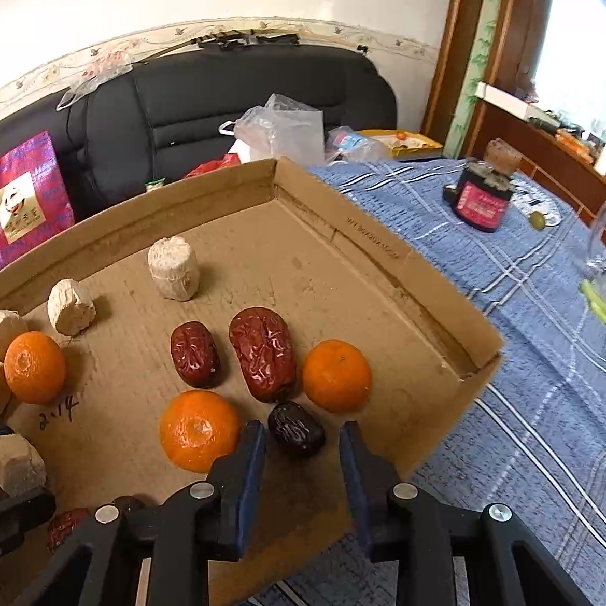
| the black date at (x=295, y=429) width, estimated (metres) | 0.03 |
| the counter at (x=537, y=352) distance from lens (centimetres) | 16 |
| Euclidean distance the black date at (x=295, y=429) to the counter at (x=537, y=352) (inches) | 6 |
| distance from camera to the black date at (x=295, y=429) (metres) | 0.13 |
